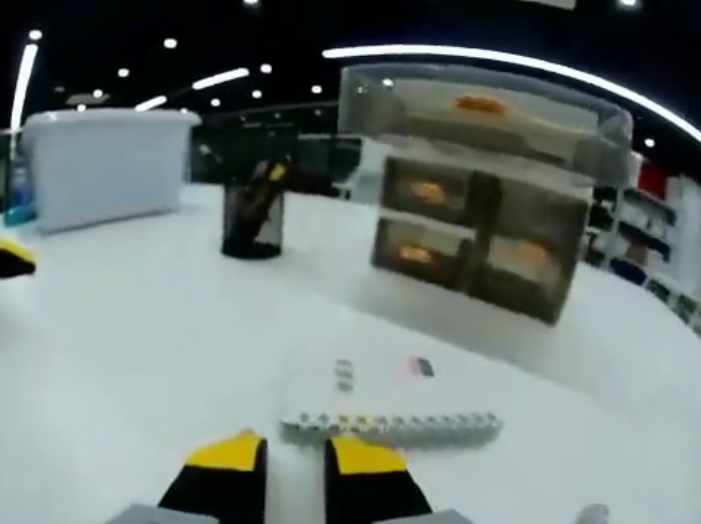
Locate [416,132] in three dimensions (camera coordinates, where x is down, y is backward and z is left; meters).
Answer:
(-0.094, -0.211, -0.050)

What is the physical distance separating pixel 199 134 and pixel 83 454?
21.382ft

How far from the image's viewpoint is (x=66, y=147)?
1.218 feet

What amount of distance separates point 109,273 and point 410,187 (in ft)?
1.12

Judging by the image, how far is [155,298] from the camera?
231 millimetres

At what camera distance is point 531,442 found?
0.13 m

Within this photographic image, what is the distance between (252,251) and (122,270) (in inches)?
6.19

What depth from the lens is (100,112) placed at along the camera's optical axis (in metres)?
0.41

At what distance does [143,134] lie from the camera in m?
0.52

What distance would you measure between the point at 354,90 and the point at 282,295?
0.19 m

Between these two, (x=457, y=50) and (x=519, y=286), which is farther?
(x=457, y=50)

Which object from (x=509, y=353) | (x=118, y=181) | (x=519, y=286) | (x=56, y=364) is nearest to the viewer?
(x=56, y=364)

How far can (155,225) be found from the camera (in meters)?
0.52

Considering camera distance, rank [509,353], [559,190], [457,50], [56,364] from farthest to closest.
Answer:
[457,50] > [559,190] > [509,353] > [56,364]

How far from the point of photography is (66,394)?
0.341 feet

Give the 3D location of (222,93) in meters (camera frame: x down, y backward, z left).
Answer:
(-3.216, -4.832, 2.203)

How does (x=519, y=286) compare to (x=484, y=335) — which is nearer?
(x=484, y=335)

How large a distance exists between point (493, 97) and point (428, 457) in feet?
0.70

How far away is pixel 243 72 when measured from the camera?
423.5 centimetres

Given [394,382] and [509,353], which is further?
[509,353]

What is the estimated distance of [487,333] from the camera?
0.25m

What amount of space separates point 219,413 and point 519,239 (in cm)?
29.4

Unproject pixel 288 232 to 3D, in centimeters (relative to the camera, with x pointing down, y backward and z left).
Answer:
(-5.2, -53.1, 10.6)
